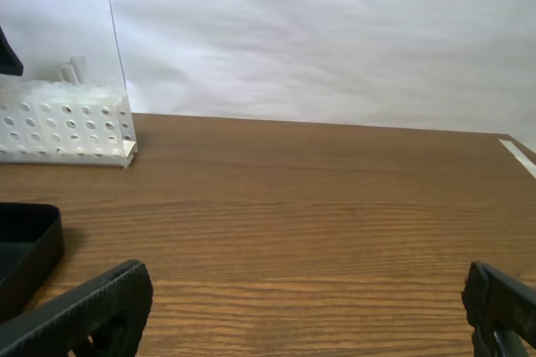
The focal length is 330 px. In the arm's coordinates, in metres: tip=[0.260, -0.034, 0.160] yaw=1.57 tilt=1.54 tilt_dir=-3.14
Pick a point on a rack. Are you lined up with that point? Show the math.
Rack: at (59, 129)
Going straight down, the gripper lands: below the picture
Offset right in the picture ≈ -0.301 m
Offset up in the picture ≈ 0.296 m
Picture right, in the arm's axes = (cos(yaw), sin(yaw)) = (cos(1.57), sin(1.57)) = (0.001, 1.000)
Picture up, in the arm's axes = (-sin(yaw), cos(yaw)) = (-1.000, 0.001)
Move = offset right × picture right + offset up × picture up = -0.301 × (0.001, 1.000) + 0.296 × (-1.000, 0.001) = (-0.296, -0.301) m
Target = tip + move = (0.260, -0.034) + (-0.296, -0.301) = (-0.036, -0.335) m
Length of the move = √((-0.296)² + (-0.301)²) = 0.422 m
Lined up (within 0.02 m)? 0.422 ≥ 0.02, so no
